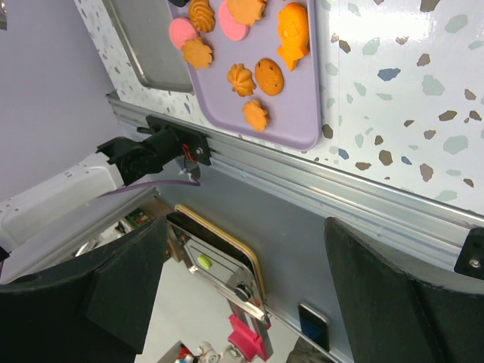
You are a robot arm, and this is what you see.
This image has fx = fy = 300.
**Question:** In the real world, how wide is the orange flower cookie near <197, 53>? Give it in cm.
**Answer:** 3.9

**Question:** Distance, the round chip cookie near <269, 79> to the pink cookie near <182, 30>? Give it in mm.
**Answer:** 147

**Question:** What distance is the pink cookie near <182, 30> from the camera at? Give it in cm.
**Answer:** 39.4

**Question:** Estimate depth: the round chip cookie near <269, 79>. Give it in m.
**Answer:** 0.347

